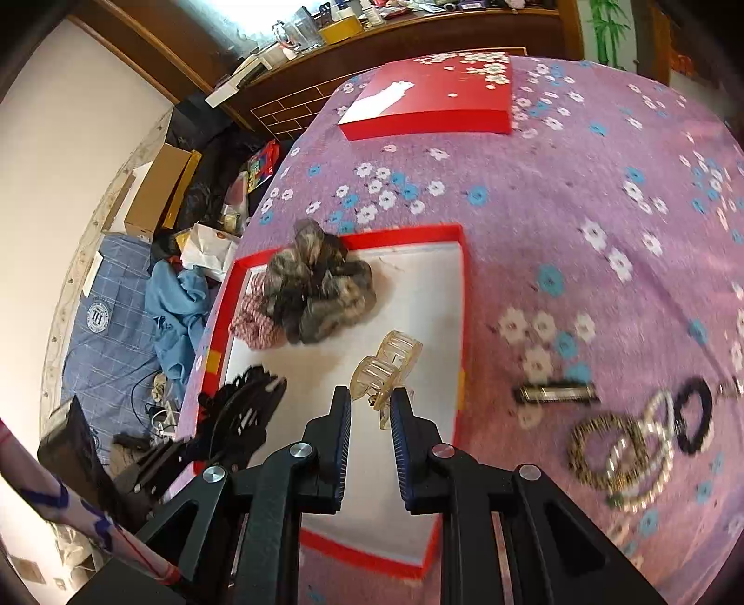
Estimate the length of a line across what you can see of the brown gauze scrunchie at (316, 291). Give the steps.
Actual span ≈ 8.8 cm
Opposite edges: (280, 325), (347, 250)
Span in pixels = √((347 − 280)² + (325 − 250)²) = 101 px
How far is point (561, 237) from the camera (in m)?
0.196
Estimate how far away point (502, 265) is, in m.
0.213
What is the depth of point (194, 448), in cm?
17.4
